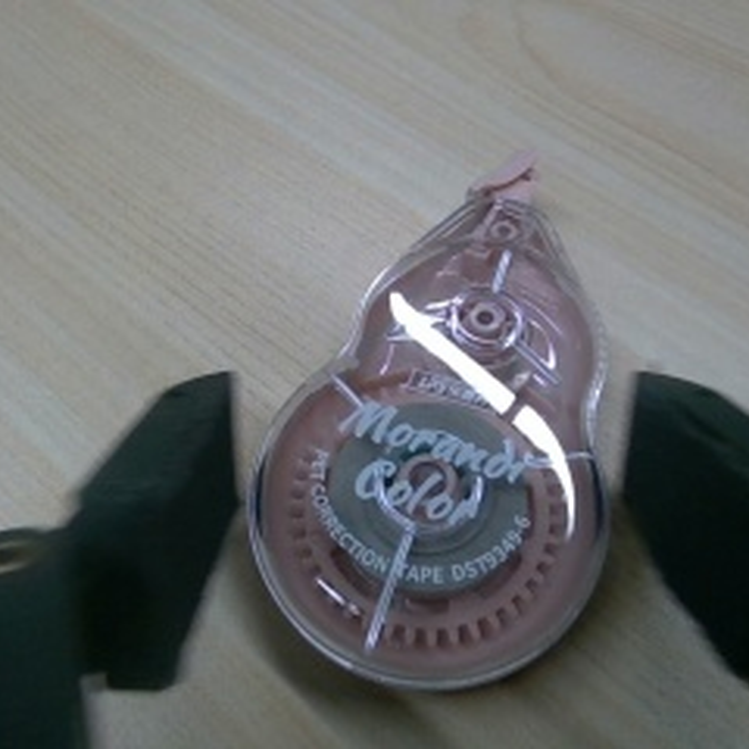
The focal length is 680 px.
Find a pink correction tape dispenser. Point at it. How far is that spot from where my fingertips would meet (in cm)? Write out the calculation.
Where the fingertips would meet: pixel (427, 413), depth ≈ 11.2 cm
Pink correction tape dispenser: pixel (447, 482), depth ≈ 8.5 cm
Ahead = object depth − fingertip depth = 8.5 − 11.2 = -2.7 cm
Right of the fingertips ≈ 0.0 cm
Down from the fingertips ≈ 0.7 cm
Total distance = √(ahead² + right² + down²) = √((-2.7)² + 0.0² + 0.7²) = 2.8 cm
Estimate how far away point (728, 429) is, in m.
0.075
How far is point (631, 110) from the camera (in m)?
0.151
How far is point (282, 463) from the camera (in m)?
0.090
